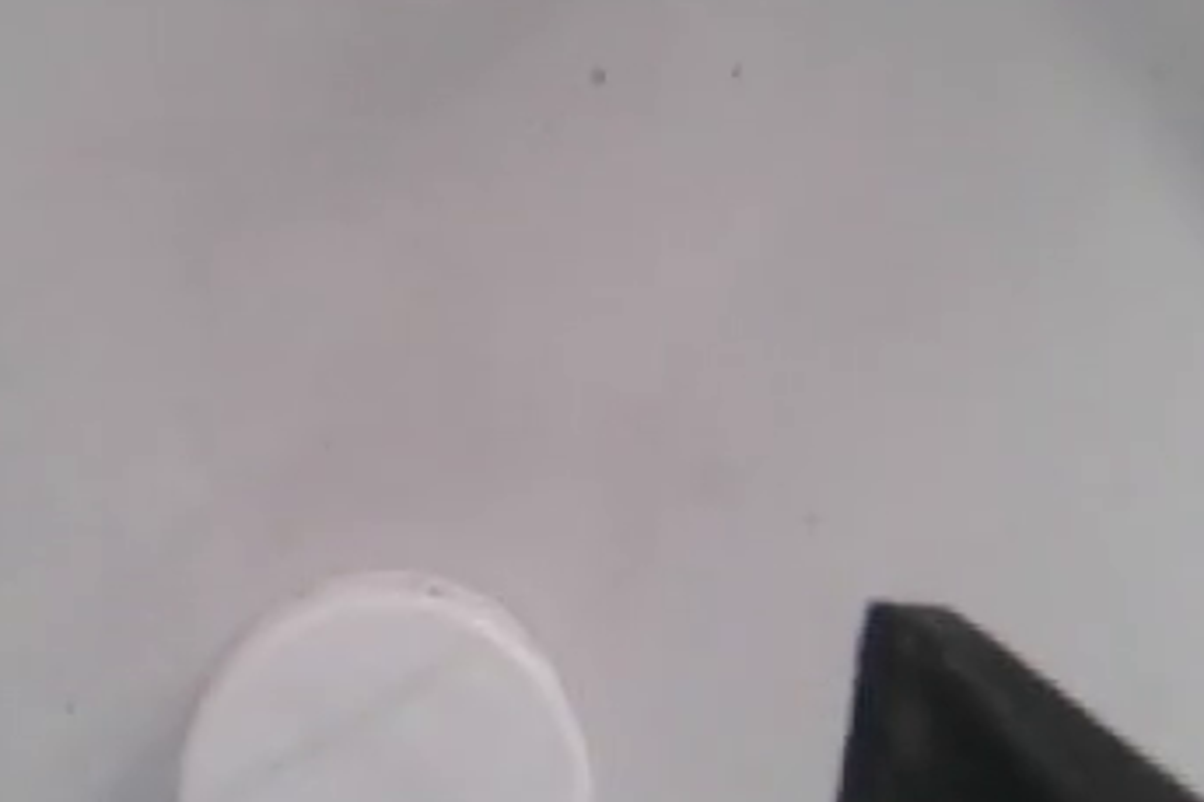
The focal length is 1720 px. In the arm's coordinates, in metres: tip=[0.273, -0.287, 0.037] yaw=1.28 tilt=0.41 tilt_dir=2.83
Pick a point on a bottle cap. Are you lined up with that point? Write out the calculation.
Bottle cap: at (386, 793)
Going straight down, the gripper lands at: (388, 625)
Gap right in the image ≈ 0.000 m
Gap up in the image ≈ -0.016 m
Image right, in the arm's axes = (cos(yaw), sin(yaw)) = (cos(1.28), sin(1.28)) = (0.287, 0.958)
Image up, in the arm's axes = (-sin(yaw), cos(yaw)) = (-0.958, 0.287)
Move = gap right × image right + gap up × image up = 0.000 × (0.287, 0.958) + (-0.016) × (-0.958, 0.287) = (0.015, -0.005) m
New position = tip + move = (0.273, -0.287) + (0.015, -0.005) = (0.288, -0.292) m
Length of the move = √(0.015² + (-0.005)²) = 0.016 m
Lined up (within 0.02 m)? 0.016 < 0.02, so yes
